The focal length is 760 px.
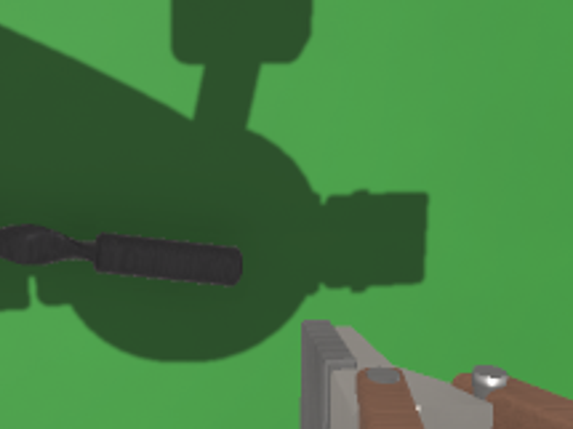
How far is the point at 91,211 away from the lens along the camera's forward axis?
21.5 centimetres

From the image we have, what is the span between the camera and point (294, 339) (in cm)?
24.4

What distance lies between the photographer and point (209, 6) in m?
0.211

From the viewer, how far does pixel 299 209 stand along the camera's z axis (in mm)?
234

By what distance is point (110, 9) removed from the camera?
20.3 cm
